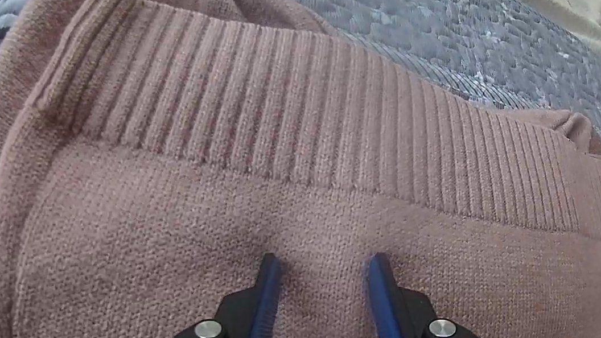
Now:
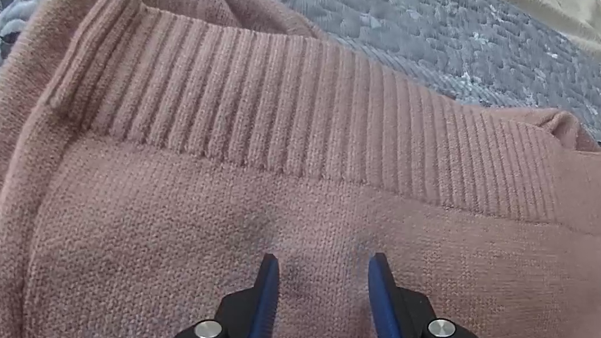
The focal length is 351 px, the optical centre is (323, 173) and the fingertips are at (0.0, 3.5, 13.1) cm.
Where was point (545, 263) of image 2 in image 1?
[561, 272]
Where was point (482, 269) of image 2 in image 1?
[499, 281]
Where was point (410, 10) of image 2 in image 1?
[421, 7]
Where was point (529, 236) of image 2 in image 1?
[546, 245]
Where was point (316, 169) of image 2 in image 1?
[325, 177]
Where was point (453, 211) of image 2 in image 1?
[471, 220]
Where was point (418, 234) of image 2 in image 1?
[434, 246]
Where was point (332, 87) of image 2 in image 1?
[343, 87]
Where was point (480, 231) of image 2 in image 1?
[497, 240]
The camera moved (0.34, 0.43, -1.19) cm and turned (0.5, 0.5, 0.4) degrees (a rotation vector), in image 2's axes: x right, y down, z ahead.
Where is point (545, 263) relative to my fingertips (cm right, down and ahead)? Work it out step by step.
In image 1: (561, 272)
Lens distortion: too large to triangulate
Depth by eye ≈ 17.2 cm
Right of the camera ≈ 13.1 cm
Down from the camera ≈ 5.3 cm
Offset = (right, down, depth) - fingertips = (13.1, 5.3, 17.2) - (0.0, 3.5, 13.1) = (13.1, 1.8, 4.1) cm
Between the fingers? no
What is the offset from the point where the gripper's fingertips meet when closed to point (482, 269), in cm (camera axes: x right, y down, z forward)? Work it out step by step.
In image 1: (499, 281)
Lens distortion: too large to triangulate
Depth by eye ≈ 15.4 cm
Right of the camera ≈ 7.8 cm
Down from the camera ≈ 4.7 cm
Offset = (right, down, depth) - fingertips = (7.8, 4.7, 15.4) - (0.0, 3.5, 13.1) = (7.8, 1.2, 2.3) cm
Between the fingers? no
